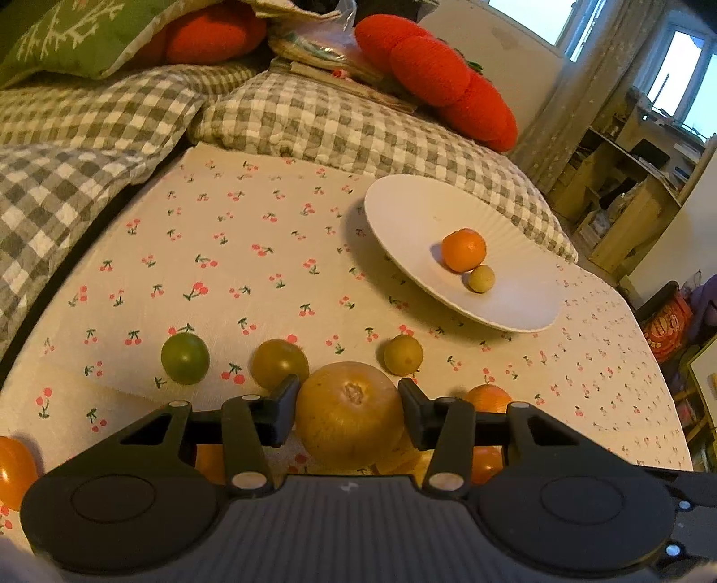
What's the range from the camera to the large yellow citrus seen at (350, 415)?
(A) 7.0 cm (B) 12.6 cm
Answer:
B
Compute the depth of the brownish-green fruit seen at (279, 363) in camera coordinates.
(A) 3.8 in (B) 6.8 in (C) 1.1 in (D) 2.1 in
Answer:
B
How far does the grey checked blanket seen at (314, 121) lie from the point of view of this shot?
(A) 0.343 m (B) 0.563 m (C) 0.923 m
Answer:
A
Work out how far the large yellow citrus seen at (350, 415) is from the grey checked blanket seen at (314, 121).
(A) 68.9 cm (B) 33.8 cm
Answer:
B
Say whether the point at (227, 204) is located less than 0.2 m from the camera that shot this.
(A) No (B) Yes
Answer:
A
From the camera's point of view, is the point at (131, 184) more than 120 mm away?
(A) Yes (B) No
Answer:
A
